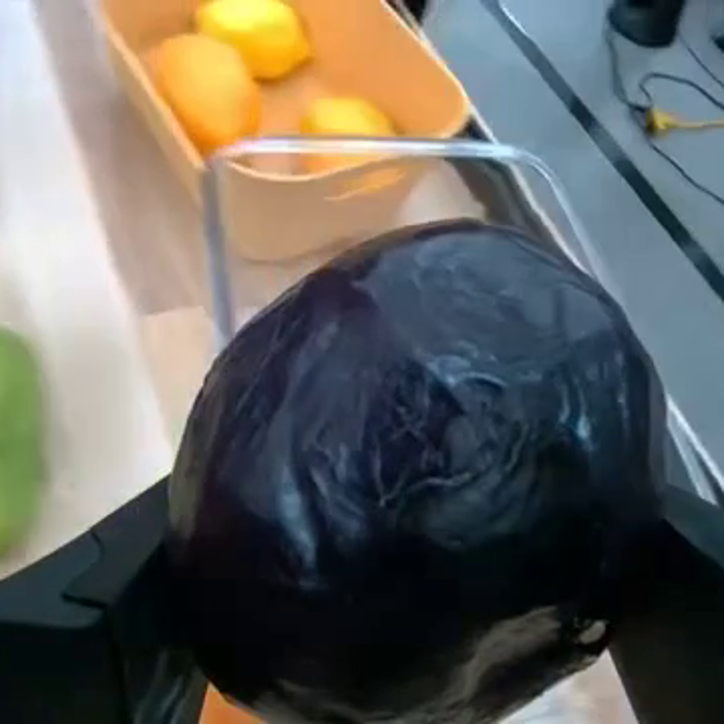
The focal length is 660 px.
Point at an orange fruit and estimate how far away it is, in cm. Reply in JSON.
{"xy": [208, 89], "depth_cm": 34.2}
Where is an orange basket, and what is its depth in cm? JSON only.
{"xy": [294, 210], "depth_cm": 31.1}
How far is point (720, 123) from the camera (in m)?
2.092
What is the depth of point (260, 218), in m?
0.313
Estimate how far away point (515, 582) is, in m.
0.067
